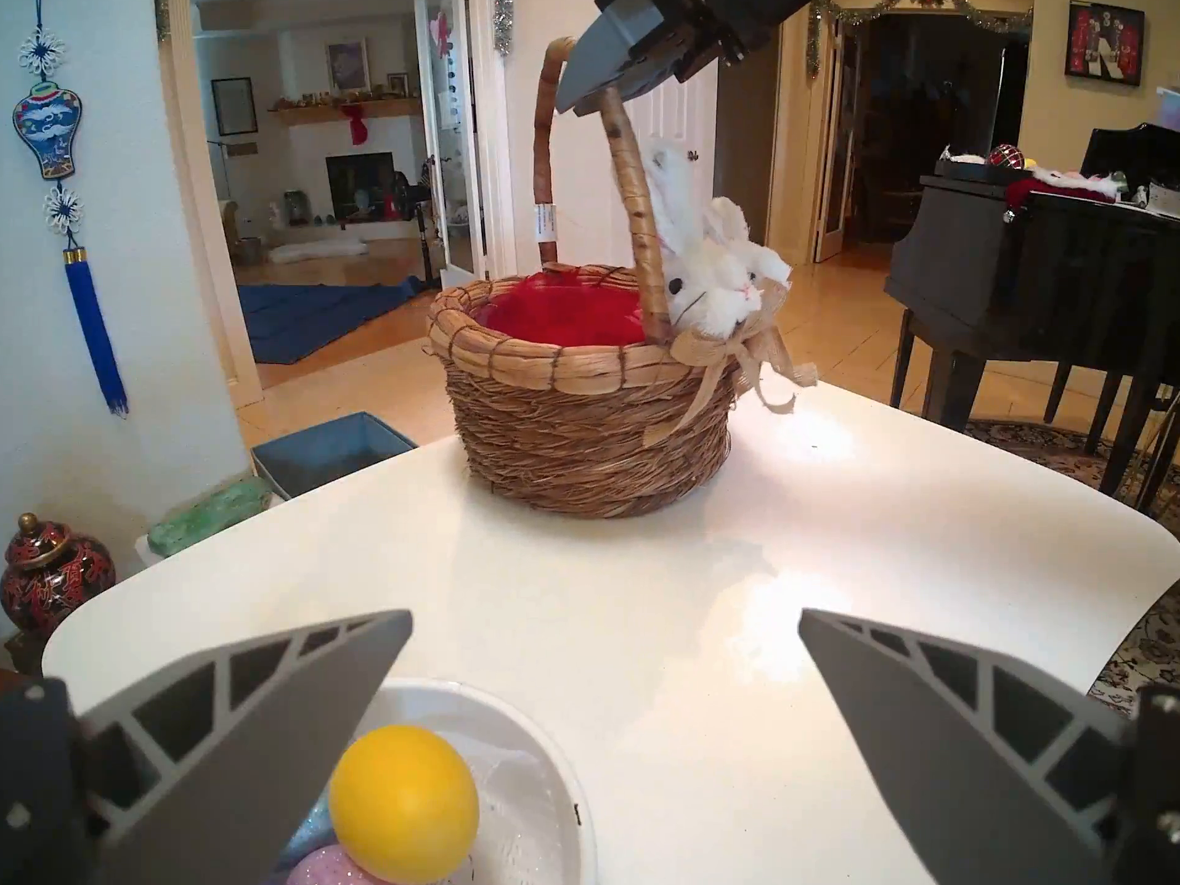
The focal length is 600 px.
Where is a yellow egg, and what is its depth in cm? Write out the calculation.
Location: (404, 800)
Edge pixels: (384, 726), (423, 883)
Apparent span = √((423 - 384)² + (883 - 726)²) = 162 px
True span ≈ 4.4 cm
Depth = focal length · true span / apparent span = 600 · 4.4 / 162 = 16.3 cm
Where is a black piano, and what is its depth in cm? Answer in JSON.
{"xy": [1122, 290], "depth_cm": 92.6}
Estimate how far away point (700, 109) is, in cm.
346.4
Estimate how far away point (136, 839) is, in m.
0.049
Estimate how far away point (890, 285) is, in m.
1.632
